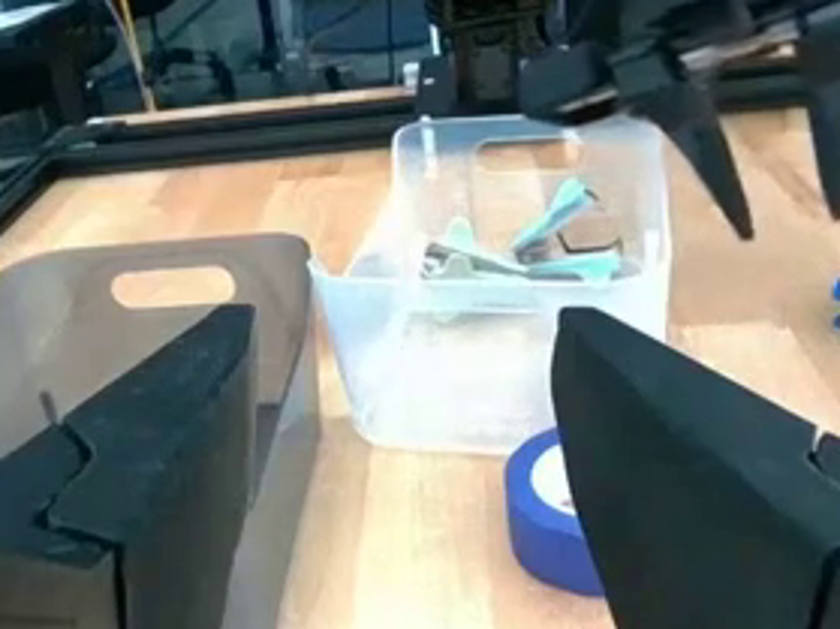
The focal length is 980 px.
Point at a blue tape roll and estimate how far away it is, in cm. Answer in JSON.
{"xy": [549, 540], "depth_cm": 33.4}
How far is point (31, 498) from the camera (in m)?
0.07
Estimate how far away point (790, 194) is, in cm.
61.0
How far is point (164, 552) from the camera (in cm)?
6.9
